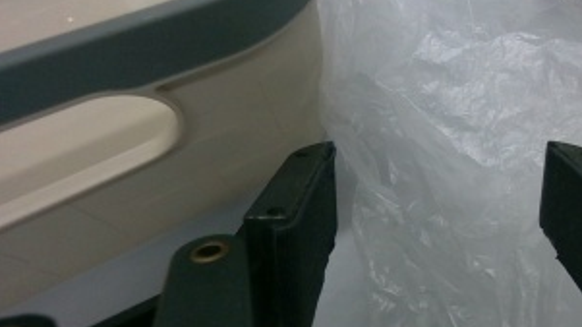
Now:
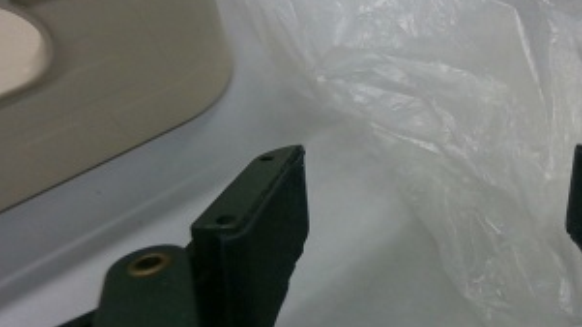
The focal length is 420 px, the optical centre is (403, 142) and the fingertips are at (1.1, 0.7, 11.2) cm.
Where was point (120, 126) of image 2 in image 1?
[227, 183]
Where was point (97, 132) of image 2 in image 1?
[207, 187]
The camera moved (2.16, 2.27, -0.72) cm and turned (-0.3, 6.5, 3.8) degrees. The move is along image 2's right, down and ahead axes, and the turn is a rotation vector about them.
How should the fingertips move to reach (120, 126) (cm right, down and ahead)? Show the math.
Match in image 1: (227, 183)
Lens distortion: small
Without the rotation = (227, 183) rotated by (0.3, -6.5, -3.8) degrees = (171, 197)
Parallax in y = 197 - 126 = 71 px
Pixels from centre = 197 - 142 = 55 px
Depth = (focal length × move down - pixels from centre × move ahead) / parallax = (420 × 2.27 - 55 × (-0.72)) / 71 = (953.4 - (-39.6)) / 71 = 993 / 71 = 14.0 cm
Right of the camera = (x - centre x) × depth / focal length = (120 - 403) × 14.0 / 420 = -9.4 cm
Down from the camera = (y - centre y) × depth / focal length = (126 - 142) × 14.0 / 420 = -0.5 cm
Offset = (right, down, depth) - fingertips = (-9.4, -0.5, 14.0) - (1.1, 0.7, 11.2) = (-10.5, -1.2, 2.8) cm
Between the fingers? no
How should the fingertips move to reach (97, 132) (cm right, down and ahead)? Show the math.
Match in image 1: (207, 187)
Lens distortion: small
Without the rotation = (207, 187) rotated by (0.3, -6.5, -3.8) degrees = (149, 203)
Parallax in y = 203 - 132 = 71 px
Pixels from centre = 203 - 142 = 61 px
Depth = (focal length × move down - pixels from centre × move ahead) / parallax = (420 × 2.27 - 61 × (-0.72)) / 71 = (953.4 - (-43.92)) / 71 = 997.32 / 71 = 14.0 cm
Right of the camera = (x - centre x) × depth / focal length = (97 - 403) × 14.0 / 420 = -10.2 cm
Down from the camera = (y - centre y) × depth / focal length = (132 - 142) × 14.0 / 420 = -0.3 cm
Offset = (right, down, depth) - fingertips = (-10.2, -0.3, 14.0) - (1.1, 0.7, 11.2) = (-11.3, -1.0, 2.8) cm
Between the fingers? no
